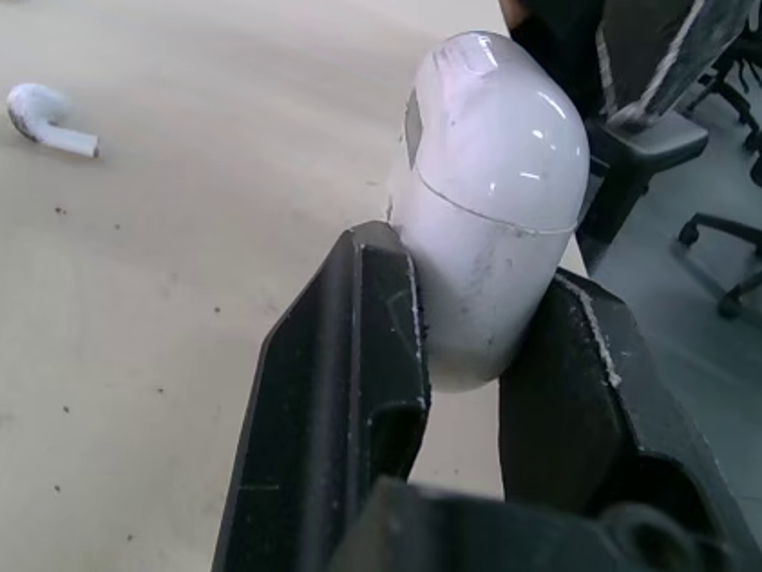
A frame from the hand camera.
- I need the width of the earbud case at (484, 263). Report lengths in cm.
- about 2.2 cm
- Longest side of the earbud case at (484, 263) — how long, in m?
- about 0.042 m
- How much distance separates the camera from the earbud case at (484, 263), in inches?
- about 3.0 in
